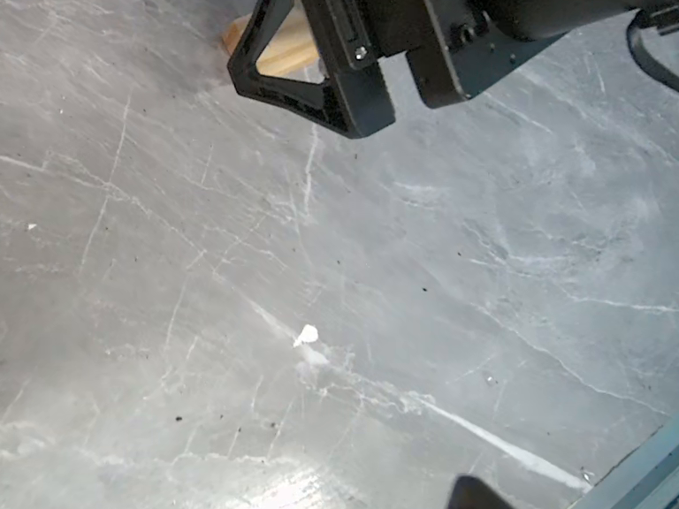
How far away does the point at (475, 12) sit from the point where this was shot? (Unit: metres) approximately 0.199 metres
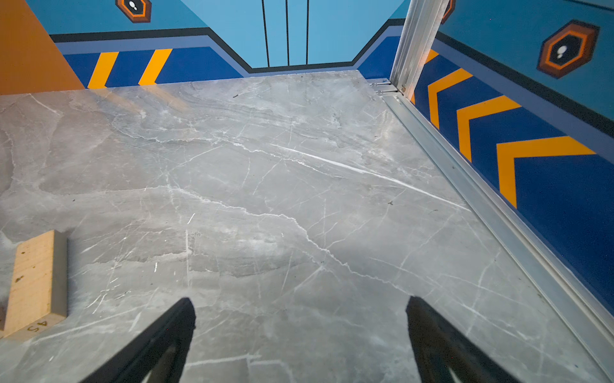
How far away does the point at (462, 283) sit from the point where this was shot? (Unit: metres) approximately 0.173 metres
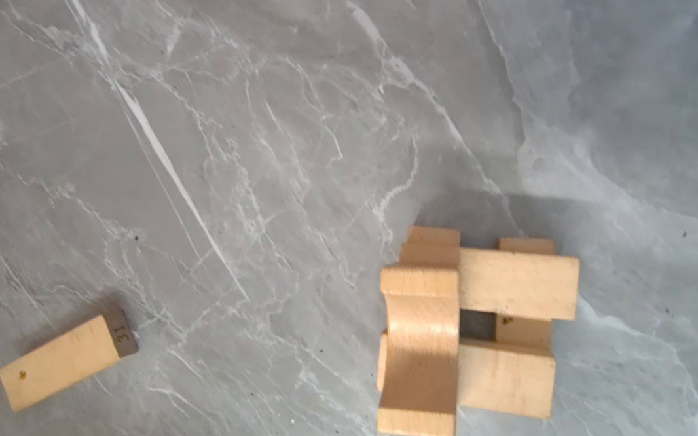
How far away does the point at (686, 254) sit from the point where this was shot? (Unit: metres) approximately 0.185 metres
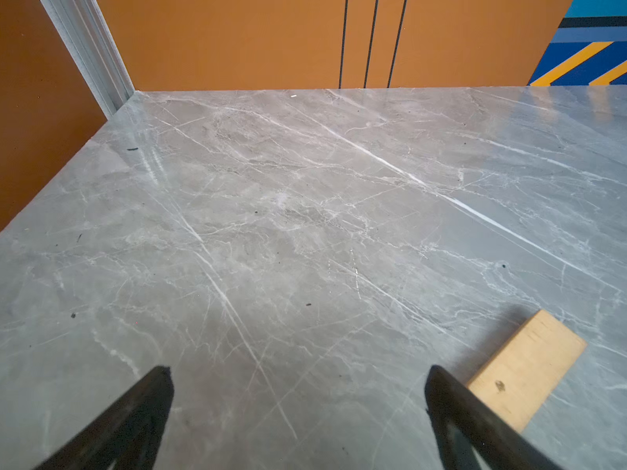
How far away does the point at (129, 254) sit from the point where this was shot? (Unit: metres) approximately 0.210 metres
